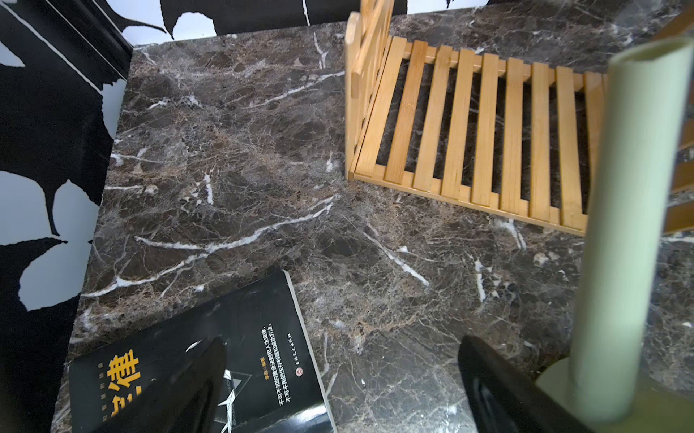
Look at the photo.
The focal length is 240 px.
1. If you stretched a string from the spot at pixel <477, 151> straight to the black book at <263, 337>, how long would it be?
292 mm.
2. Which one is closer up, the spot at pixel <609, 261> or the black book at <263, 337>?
The spot at pixel <609, 261>.
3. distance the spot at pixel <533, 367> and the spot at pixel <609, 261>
172 mm.
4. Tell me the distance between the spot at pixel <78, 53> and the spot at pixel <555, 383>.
651 mm.
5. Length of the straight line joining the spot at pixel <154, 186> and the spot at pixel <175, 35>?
241 mm.
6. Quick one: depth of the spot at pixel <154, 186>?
297 mm.
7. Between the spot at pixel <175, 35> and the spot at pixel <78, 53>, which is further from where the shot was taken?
The spot at pixel <175, 35>.
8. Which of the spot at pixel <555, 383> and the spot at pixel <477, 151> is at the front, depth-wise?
The spot at pixel <555, 383>.
